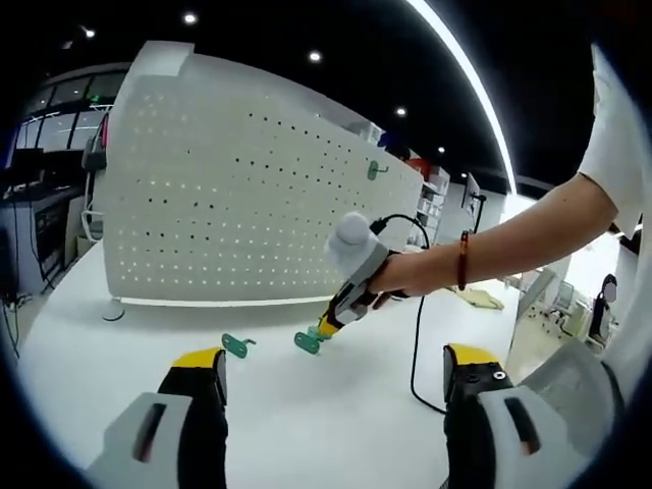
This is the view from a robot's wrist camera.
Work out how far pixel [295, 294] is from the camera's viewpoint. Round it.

44 centimeters

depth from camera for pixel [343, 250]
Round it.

26 centimeters

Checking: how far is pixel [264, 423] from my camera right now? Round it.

16 centimeters

